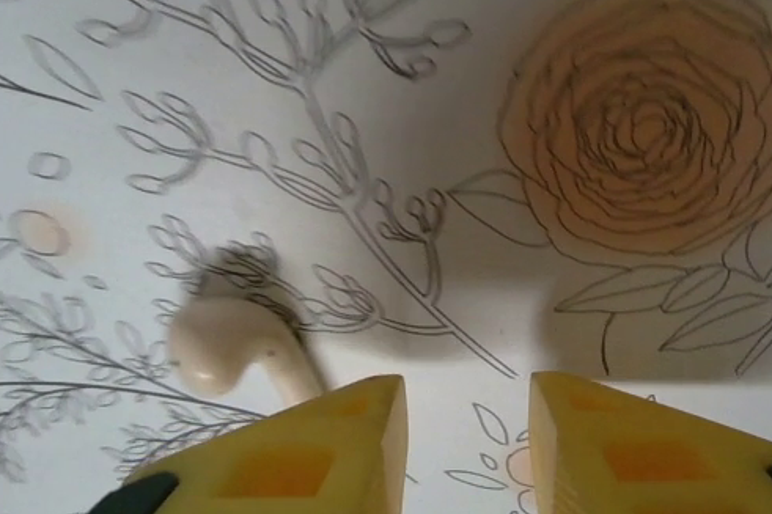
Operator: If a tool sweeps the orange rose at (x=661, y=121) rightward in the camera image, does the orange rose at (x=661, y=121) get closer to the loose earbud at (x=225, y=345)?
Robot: no
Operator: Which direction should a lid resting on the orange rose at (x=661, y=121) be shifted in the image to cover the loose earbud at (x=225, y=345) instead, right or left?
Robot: left
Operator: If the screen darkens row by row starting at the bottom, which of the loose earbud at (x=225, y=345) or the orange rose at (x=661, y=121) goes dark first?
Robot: the loose earbud
